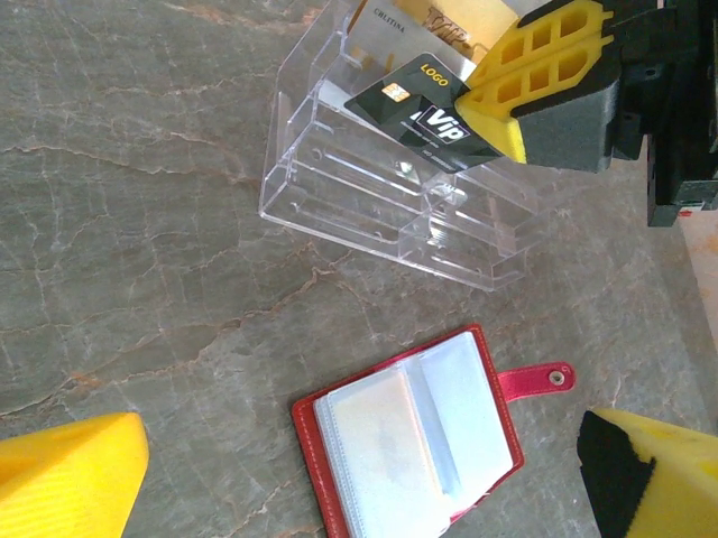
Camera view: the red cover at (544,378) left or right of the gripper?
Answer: right
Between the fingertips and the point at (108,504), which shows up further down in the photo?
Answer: the point at (108,504)
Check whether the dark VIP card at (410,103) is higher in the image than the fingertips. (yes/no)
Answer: yes
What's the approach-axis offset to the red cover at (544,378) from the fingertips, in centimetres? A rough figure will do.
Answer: 18cm
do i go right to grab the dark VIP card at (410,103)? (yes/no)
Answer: yes
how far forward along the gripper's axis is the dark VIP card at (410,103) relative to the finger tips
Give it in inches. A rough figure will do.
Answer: 6in
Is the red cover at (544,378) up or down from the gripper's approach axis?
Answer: down
